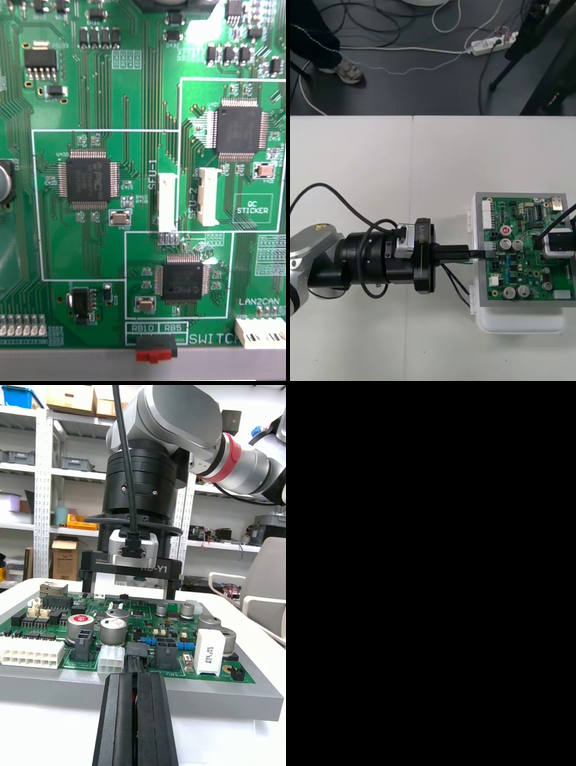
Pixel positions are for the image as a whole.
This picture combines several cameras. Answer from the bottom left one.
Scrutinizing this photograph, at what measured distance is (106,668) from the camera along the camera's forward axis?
0.449 ft

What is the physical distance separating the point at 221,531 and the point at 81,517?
1.662 meters

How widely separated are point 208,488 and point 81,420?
1408mm

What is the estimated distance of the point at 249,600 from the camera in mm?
1082

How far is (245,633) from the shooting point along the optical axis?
1.875 ft

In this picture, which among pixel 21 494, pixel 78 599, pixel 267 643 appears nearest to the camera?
pixel 78 599

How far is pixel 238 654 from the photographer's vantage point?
17.1cm

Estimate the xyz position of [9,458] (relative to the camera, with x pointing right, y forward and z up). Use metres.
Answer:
(-1.245, 2.195, 1.106)

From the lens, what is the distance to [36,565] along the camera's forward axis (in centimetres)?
236.5

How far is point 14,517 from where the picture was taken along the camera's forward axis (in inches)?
93.77

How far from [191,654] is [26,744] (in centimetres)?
11.5

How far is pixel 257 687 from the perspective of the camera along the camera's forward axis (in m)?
0.137

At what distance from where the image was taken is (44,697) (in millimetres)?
130

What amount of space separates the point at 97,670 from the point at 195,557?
293.9 cm

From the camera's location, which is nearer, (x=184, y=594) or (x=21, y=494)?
(x=184, y=594)

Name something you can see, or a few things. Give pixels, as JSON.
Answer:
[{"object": "black plug", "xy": [136, 661]}]

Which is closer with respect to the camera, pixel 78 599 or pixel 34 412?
pixel 78 599

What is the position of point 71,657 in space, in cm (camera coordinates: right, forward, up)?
(-4.4, 14.8, -5.3)
